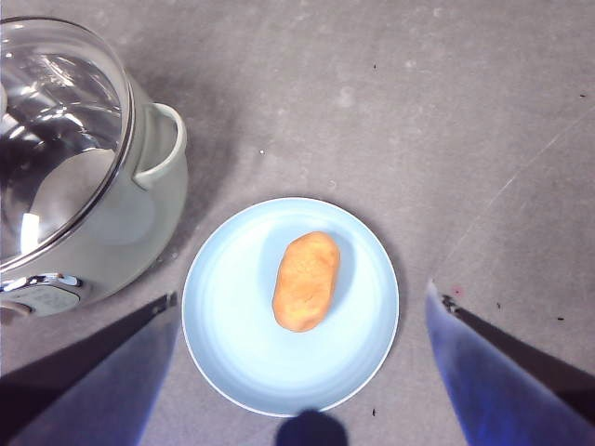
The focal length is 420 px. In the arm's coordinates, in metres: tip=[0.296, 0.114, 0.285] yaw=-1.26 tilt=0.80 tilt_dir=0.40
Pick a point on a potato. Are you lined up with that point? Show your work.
Potato: at (309, 268)
Where the gripper would land if lowered vertically: (329, 373)
Error right in the picture ≈ -0.014 m
Error up in the picture ≈ 0.079 m
Picture right, in the arm's axes = (cos(yaw), sin(yaw)) = (cos(-1.26), sin(-1.26)) = (0.306, -0.952)
Picture up, in the arm's axes = (-sin(yaw), cos(yaw)) = (0.952, 0.306)
Move = error right × picture right + error up × picture up = -0.014 × (0.306, -0.952) + 0.079 × (0.952, 0.306) = (0.071, 0.038) m
New position = tip + move = (0.296, 0.114) + (0.071, 0.038) = (0.367, 0.152) m
Length of the move = √(0.071² + 0.038²) = 0.081 m
Lined up (within 0.02 m)? 0.081 ≥ 0.02, so no
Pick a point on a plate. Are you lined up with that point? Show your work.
Plate: at (277, 372)
Where the gripper would land if lowered vertically: (329, 373)
Error right in the picture ≈ -0.047 m
Error up in the picture ≈ 0.000 m
Picture right, in the arm's axes = (cos(yaw), sin(yaw)) = (cos(-1.26), sin(-1.26)) = (0.306, -0.952)
Picture up, in the arm's axes = (-sin(yaw), cos(yaw)) = (0.952, 0.306)
Move = error right × picture right + error up × picture up = -0.047 × (0.306, -0.952) + 0.000 × (0.952, 0.306) = (-0.014, 0.045) m
New position = tip + move = (0.296, 0.114) + (-0.014, 0.045) = (0.282, 0.159) m
Length of the move = √((-0.014)² + 0.045²) = 0.047 m
Lined up (within 0.02 m)? 0.047 ≥ 0.02, so no
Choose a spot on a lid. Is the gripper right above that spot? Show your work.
Lid: at (65, 111)
Where the gripper would land if lowered vertically: (329, 373)
Error right in the picture ≈ -0.271 m
Error up in the picture ≈ 0.254 m
Picture right, in the arm's axes = (cos(yaw), sin(yaw)) = (cos(-1.26), sin(-1.26)) = (0.306, -0.952)
Picture up, in the arm's axes = (-sin(yaw), cos(yaw)) = (0.952, 0.306)
Move = error right × picture right + error up × picture up = -0.271 × (0.306, -0.952) + 0.254 × (0.952, 0.306) = (0.159, 0.336) m
New position = tip + move = (0.296, 0.114) + (0.159, 0.336) = (0.455, 0.450) m
Length of the move = √(0.159² + 0.336²) = 0.372 m
Lined up (within 0.02 m)? 0.372 ≥ 0.02, so no
